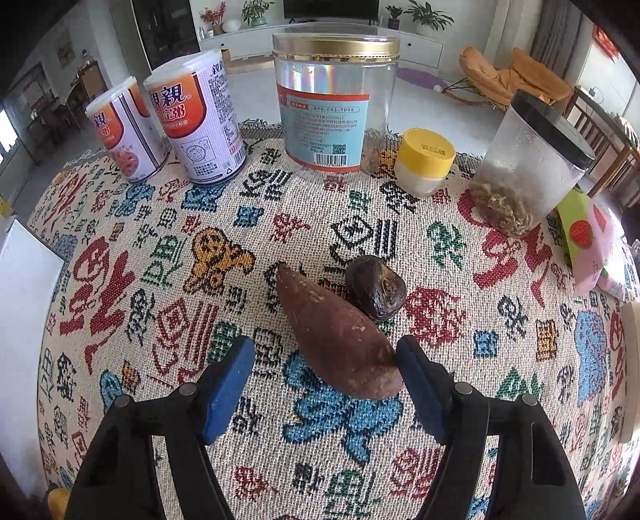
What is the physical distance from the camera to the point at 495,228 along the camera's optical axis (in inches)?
7.14

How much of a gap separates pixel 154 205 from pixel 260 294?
0.153 metres

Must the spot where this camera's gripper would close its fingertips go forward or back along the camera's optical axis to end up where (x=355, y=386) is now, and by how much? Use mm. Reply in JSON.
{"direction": "back", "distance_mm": 20}

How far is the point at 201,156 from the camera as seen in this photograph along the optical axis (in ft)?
0.549

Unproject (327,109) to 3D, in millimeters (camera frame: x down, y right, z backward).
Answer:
(-106, 3, -132)

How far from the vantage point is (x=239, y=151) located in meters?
0.195

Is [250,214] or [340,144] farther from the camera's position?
[250,214]

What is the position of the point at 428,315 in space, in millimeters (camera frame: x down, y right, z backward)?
(26, 69, -151)

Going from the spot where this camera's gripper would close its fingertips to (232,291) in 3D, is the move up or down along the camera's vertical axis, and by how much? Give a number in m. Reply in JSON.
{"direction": "up", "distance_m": 0.026}

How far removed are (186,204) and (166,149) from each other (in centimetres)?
11.6

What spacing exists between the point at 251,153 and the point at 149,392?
229 millimetres

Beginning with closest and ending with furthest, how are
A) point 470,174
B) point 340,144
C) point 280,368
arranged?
point 280,368
point 340,144
point 470,174

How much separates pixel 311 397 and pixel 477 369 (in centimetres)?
11.1

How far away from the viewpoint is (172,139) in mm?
148

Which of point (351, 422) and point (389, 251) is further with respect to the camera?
point (389, 251)

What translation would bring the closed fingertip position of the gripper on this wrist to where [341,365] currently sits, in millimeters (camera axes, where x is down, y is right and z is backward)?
(6, 7, 19)

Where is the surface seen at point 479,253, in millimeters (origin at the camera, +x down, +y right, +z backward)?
(-17, 126, -170)

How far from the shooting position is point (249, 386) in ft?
0.433

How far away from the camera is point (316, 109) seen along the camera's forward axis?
13.3cm

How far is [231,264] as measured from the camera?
0.166 m

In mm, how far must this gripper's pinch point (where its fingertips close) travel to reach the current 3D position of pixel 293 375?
30

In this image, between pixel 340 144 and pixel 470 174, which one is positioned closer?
pixel 340 144

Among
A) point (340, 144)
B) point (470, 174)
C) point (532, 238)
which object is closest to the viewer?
point (340, 144)

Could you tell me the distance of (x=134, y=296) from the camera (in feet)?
0.508

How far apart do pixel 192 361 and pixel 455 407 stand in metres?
0.148

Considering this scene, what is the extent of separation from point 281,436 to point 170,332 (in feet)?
0.333

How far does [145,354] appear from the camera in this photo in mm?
136
